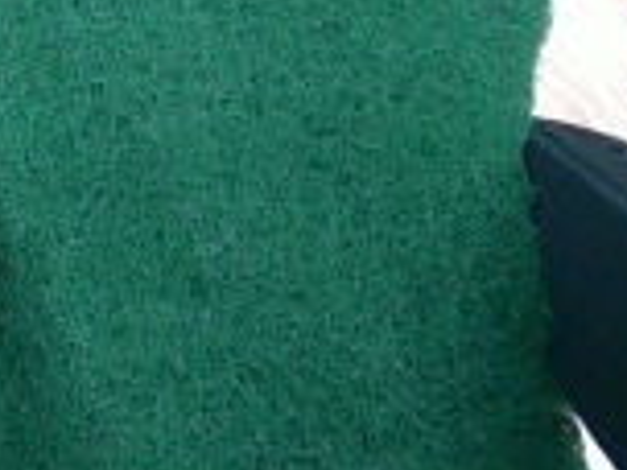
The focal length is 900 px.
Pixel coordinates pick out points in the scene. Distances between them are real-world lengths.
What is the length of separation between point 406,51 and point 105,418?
0.148 feet

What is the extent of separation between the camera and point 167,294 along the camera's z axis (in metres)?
0.084

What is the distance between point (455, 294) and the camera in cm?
9.0

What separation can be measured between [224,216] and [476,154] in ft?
0.084

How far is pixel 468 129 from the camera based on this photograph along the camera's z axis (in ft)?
0.297

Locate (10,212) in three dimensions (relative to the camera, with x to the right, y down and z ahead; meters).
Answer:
(-0.030, -0.002, 0.085)

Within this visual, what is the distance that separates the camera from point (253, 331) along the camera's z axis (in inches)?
3.34

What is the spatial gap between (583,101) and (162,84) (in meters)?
0.265

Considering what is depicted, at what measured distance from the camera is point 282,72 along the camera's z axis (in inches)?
3.41

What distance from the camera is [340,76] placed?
87 mm

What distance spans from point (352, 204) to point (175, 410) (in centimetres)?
2.5

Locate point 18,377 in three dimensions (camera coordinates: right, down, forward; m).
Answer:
(-0.028, 0.014, 0.084)

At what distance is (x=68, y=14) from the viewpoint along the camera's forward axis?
8.4cm

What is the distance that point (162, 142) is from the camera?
0.277ft

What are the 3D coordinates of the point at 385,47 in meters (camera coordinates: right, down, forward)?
(0.007, -0.018, 0.088)

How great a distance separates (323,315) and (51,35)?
3.8cm

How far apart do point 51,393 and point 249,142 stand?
0.030 metres

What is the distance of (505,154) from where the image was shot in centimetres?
9.3
